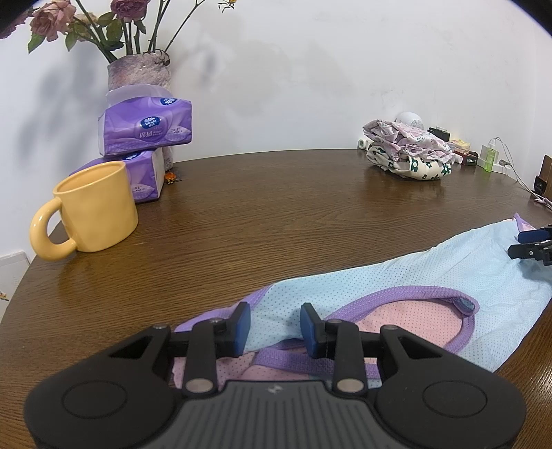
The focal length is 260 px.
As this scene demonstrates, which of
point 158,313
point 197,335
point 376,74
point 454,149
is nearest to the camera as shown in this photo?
point 197,335

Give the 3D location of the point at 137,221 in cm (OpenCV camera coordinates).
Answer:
(-16.8, -3.4, 27.6)

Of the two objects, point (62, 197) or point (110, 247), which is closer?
point (62, 197)

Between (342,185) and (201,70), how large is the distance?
0.38m

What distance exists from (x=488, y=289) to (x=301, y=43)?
0.59 m

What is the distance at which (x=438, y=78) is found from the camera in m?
0.55

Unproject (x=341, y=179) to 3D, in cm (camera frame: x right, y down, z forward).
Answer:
(10.8, -11.7, 40.8)

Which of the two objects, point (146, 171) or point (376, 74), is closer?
point (146, 171)

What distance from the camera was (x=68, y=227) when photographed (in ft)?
0.69

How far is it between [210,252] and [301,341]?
12.7 cm

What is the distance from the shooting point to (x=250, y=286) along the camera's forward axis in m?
0.20

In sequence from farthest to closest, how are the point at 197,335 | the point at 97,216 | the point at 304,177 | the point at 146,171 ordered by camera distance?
the point at 304,177
the point at 146,171
the point at 97,216
the point at 197,335

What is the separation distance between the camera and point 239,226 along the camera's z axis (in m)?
0.28

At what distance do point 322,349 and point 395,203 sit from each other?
30.3 cm

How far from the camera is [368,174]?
442 millimetres

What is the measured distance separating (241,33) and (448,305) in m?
0.60

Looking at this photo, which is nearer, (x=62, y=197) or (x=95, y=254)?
(x=62, y=197)

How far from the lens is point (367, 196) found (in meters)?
0.35

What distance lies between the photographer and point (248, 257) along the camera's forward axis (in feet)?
0.76

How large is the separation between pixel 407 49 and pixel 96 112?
0.81 metres

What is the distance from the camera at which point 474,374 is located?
0.05 meters

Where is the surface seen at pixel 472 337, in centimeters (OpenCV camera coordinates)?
(15.0, 6.8, 14.5)

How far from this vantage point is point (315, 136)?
0.58 metres
